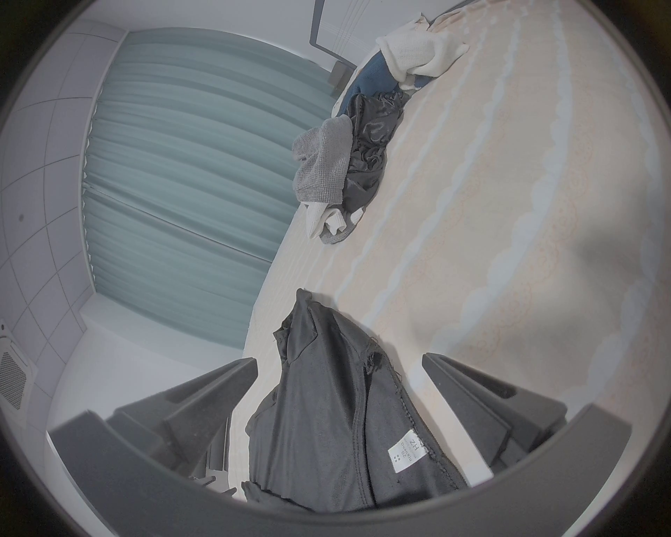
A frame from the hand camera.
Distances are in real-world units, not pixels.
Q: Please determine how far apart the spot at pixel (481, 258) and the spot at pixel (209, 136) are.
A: 1798mm
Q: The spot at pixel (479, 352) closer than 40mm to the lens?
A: No
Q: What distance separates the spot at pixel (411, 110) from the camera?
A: 248mm
